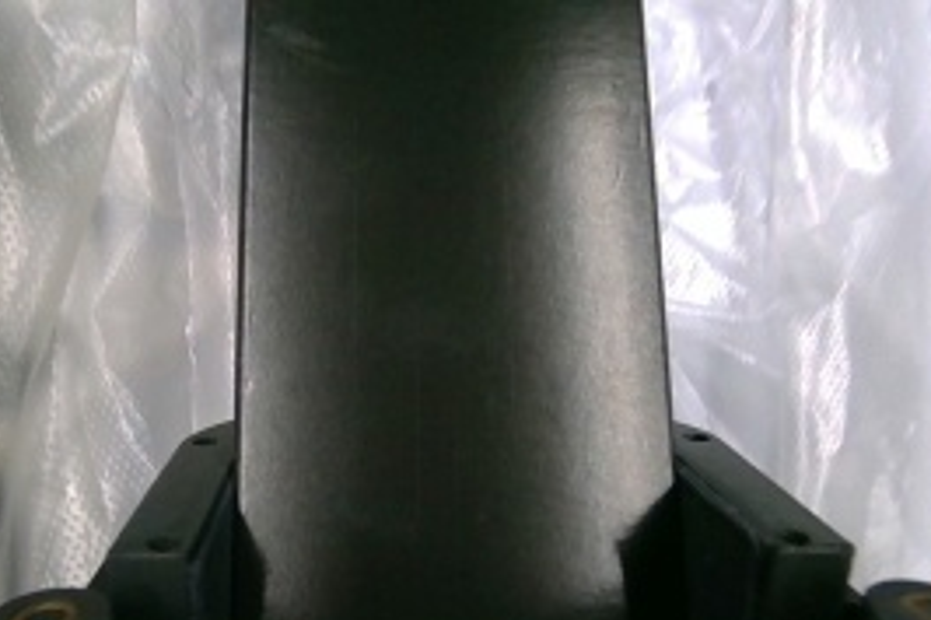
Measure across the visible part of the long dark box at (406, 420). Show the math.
Real size ~ 4.5 cm
Endpoints: (239, 420), (666, 420)
Size in the image = 666 - 239 = 427 px
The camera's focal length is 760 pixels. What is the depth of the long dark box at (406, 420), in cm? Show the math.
Depth = focal length * real size / size in the image = 760 * 4.5 / 427 = 8.0 cm
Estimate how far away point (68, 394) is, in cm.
12.5
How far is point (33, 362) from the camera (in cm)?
12.5
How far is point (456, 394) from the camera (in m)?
0.08
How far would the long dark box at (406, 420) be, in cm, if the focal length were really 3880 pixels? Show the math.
Depth = focal length * real size / size in the image = 3880 * 4.5 / 427 = 40.9 cm
